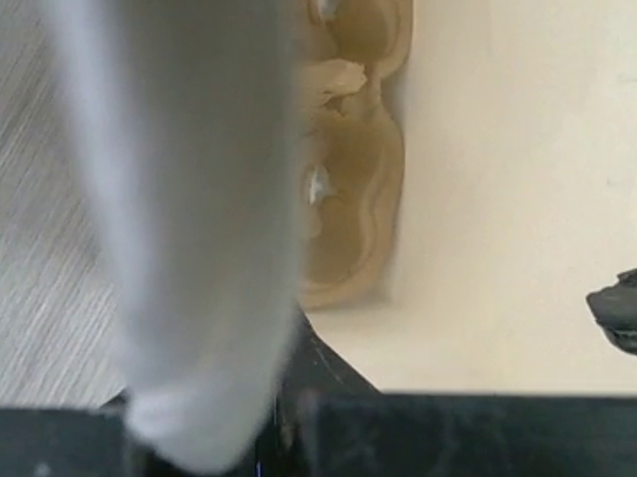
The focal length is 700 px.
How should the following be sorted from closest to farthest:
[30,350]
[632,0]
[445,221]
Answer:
[632,0]
[445,221]
[30,350]

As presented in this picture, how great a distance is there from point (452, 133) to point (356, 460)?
27.5 centimetres

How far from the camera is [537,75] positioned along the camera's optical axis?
247mm

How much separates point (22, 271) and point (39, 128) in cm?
7.4

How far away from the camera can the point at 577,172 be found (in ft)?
0.761

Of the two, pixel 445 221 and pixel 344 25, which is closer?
pixel 445 221

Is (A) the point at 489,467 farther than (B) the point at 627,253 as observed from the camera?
No

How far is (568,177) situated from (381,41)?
4.88 inches

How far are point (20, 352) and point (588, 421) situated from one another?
36.5 cm

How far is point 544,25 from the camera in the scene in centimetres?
24.3

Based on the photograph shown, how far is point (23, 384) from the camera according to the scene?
36.0 cm

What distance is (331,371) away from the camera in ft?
0.301

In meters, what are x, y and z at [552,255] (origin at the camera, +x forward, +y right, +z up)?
(0.244, 0.080, -0.005)

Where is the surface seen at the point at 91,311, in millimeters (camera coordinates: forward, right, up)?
(362, -120, -39)

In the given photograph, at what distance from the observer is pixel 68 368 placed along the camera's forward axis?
364 mm

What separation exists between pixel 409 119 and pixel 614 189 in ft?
0.412

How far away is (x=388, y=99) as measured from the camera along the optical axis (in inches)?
13.25

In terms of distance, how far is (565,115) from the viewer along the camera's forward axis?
236 millimetres

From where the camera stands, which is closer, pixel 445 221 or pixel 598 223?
pixel 598 223

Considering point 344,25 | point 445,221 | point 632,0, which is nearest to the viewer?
point 632,0

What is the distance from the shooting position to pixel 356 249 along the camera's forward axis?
13.42 inches

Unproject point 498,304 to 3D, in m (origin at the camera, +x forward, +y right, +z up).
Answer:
(0.270, 0.068, -0.025)

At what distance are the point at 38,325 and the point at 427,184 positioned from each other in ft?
0.692
